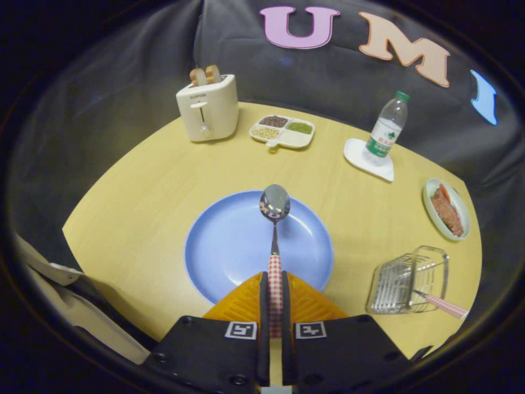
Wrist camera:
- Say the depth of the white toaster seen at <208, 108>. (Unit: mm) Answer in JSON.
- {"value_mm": 325}
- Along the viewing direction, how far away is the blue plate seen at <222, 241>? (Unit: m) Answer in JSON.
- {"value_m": 0.254}
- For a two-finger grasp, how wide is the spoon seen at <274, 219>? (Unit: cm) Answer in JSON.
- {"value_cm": 4.3}
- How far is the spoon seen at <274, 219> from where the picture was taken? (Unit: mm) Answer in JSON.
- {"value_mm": 216}
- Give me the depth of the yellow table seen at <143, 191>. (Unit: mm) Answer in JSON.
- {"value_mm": 314}
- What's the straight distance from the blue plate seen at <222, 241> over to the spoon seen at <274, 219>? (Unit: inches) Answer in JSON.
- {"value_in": 3.8}
